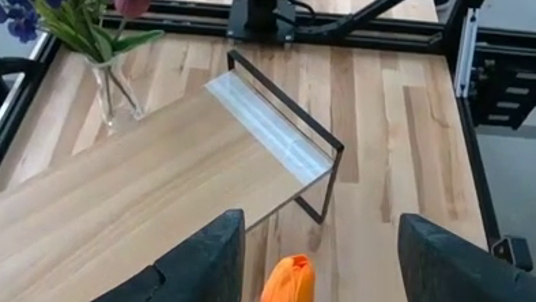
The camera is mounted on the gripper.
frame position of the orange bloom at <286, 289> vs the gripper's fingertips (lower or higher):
lower
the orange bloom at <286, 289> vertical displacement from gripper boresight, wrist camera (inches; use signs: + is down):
4.4
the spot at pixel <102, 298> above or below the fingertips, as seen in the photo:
below
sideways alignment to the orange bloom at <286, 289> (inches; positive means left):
0.5
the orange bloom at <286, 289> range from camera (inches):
10.6
